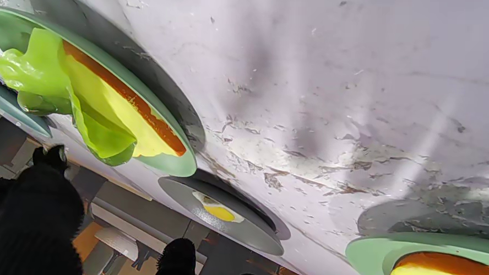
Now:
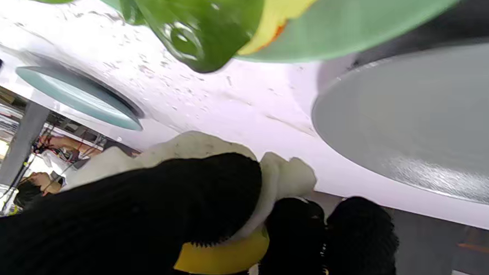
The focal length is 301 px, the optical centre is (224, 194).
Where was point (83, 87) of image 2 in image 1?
[9, 98]
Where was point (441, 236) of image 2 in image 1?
[239, 254]
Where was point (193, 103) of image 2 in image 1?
hidden
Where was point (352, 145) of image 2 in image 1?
[178, 197]
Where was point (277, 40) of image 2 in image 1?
[139, 155]
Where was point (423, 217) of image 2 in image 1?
[233, 241]
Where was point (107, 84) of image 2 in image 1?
hidden
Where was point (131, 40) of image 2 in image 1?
hidden
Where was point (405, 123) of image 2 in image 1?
[197, 195]
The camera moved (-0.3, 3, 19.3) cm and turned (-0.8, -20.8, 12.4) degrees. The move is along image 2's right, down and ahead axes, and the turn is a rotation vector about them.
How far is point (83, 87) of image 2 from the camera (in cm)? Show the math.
Same point in image 1: (9, 98)
Lens distortion: small
With the camera's turn undone = (9, 98) rotated by (0.8, 20.8, -12.4) degrees = (131, 140)
Shift in y = 140 - 87 = 53 px
Pixels from centre = 140 - 194 = -54 px
Depth = (focal length · move down - pixels from centre · move ahead) / shift = (301 · 3 - (-54) · 19.3) / 53 = (903 - (-1042.2)) / 53 = 1945.2 / 53 = 36.7 cm
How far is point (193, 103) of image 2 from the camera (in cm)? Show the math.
Same point in image 1: hidden, so can't triangulate
Depth by eye ≈ 33.7 cm
